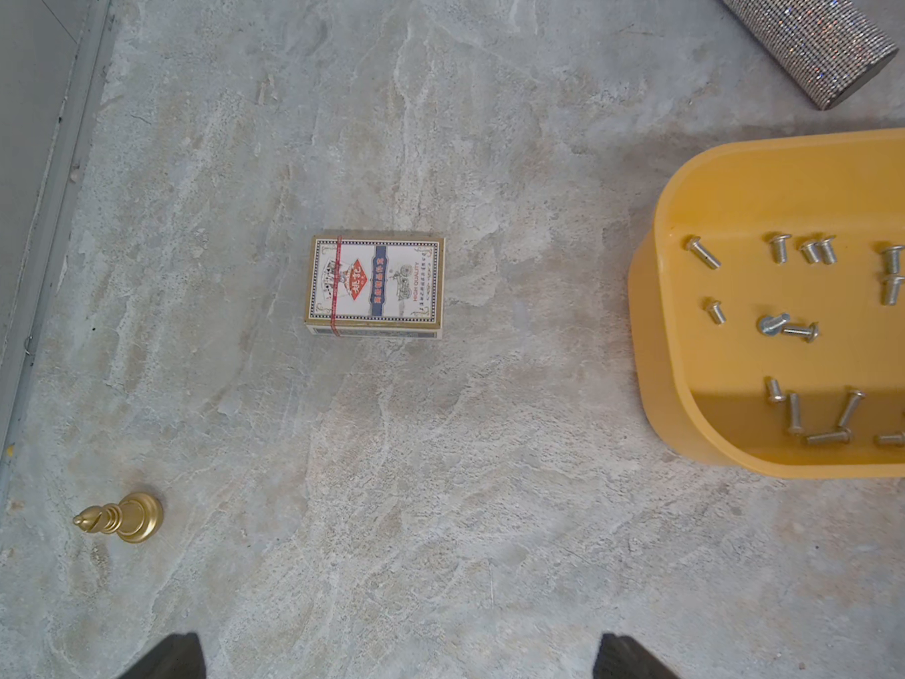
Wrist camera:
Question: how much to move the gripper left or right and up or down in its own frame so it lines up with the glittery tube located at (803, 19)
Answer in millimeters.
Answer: right 250 mm, then up 158 mm

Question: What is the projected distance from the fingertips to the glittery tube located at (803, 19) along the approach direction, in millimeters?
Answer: approximately 286 mm

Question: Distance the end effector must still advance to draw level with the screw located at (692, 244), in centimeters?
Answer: approximately 22.9 cm

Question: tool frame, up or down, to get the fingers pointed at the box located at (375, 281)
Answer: up

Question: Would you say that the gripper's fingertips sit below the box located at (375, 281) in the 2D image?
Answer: yep

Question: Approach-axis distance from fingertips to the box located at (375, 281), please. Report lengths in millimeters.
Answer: approximately 221 mm

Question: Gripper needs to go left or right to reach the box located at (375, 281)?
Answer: left

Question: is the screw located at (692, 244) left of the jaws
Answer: nope

